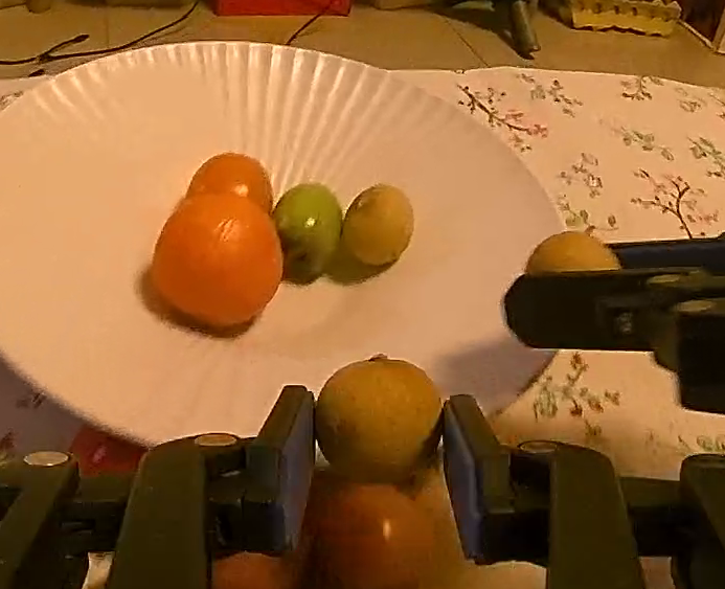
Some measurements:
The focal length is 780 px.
### How far from the camera would you say pixel (x=267, y=118) is?
Somewhere near 31.7 centimetres.

### whats closer to the camera the white paper plate at (x=87, y=185) or pixel (x=114, y=495)
Going with pixel (x=114, y=495).

